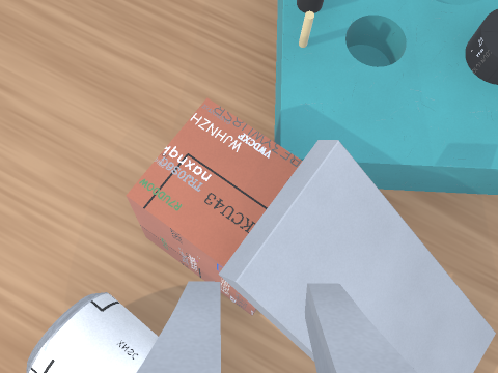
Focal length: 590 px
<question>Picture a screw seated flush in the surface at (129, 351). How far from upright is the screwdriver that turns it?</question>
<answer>32°</answer>
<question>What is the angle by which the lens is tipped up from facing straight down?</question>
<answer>19°</answer>
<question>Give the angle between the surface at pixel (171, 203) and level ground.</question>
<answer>0°</answer>
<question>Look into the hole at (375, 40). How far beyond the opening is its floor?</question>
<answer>2.9 centimetres</answer>
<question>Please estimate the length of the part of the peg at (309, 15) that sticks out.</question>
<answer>2.6 centimetres</answer>
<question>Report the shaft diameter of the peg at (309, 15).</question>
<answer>0.5 centimetres</answer>
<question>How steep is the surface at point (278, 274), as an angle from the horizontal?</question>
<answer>38°</answer>
